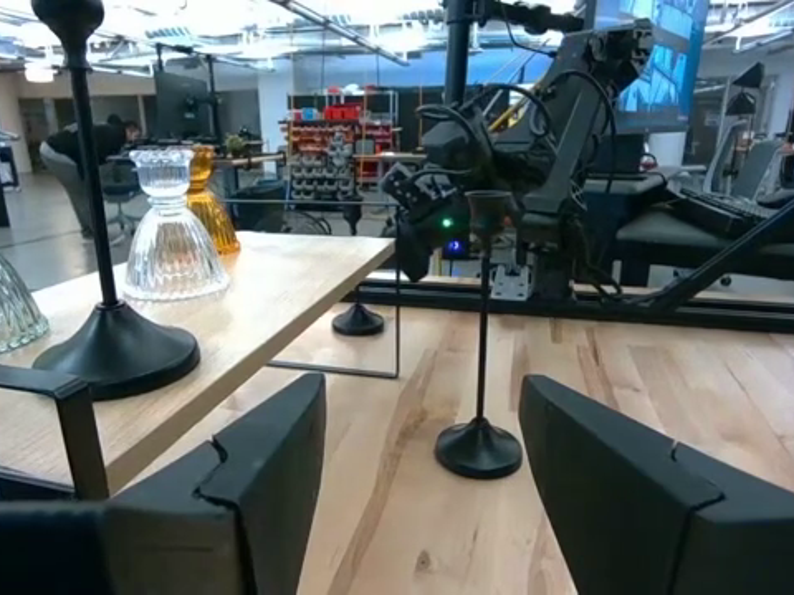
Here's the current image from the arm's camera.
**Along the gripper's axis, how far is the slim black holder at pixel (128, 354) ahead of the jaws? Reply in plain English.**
The slim black holder at pixel (128, 354): 12.3 cm.

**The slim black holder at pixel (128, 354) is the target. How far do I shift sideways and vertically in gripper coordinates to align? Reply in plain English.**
You'd move 12.4 cm to the left and 5.0 cm down.

